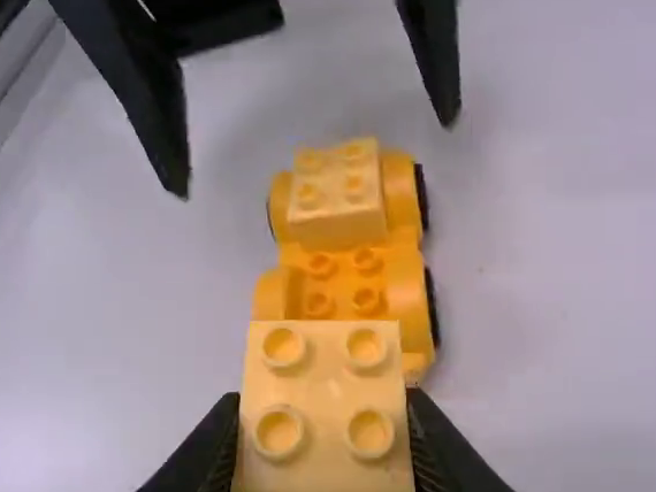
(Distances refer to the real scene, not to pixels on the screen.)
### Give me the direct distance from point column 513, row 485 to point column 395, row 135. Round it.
Just about 16 cm.

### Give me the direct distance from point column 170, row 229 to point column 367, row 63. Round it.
Just about 14 cm.

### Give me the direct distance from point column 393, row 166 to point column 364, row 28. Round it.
Just about 16 cm.

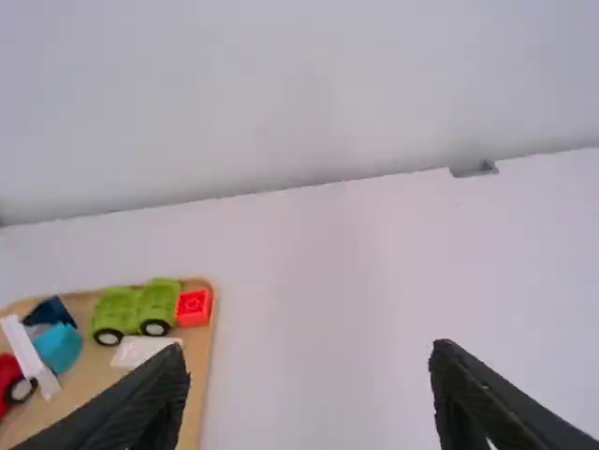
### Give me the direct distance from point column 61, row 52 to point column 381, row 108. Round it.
Just about 41 cm.

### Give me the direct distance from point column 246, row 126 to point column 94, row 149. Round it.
Just about 22 cm.

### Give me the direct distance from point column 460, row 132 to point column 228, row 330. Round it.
Just about 43 cm.

